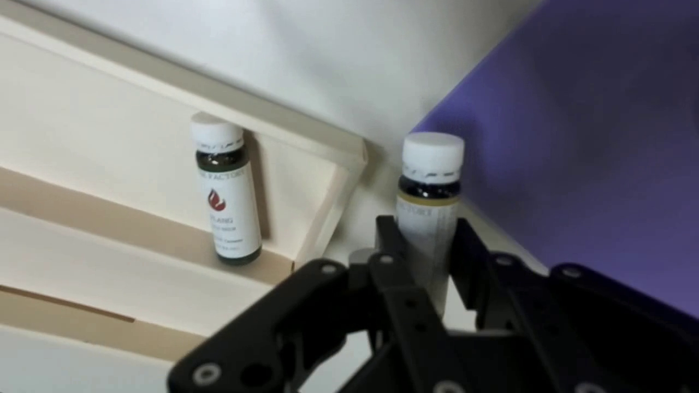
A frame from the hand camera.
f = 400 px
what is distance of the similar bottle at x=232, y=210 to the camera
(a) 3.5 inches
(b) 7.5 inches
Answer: b
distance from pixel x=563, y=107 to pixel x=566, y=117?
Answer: 0.2 inches
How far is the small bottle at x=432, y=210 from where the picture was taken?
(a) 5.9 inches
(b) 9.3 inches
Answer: a
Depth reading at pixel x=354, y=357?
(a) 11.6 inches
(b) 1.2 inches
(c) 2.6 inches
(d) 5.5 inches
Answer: a
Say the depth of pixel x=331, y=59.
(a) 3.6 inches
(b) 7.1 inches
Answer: b
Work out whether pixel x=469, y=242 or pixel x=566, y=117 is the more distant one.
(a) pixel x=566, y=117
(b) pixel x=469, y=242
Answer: a
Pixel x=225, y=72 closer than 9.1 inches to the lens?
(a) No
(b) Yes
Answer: b
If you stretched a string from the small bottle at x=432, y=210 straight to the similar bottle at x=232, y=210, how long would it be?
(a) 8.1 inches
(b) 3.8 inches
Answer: b
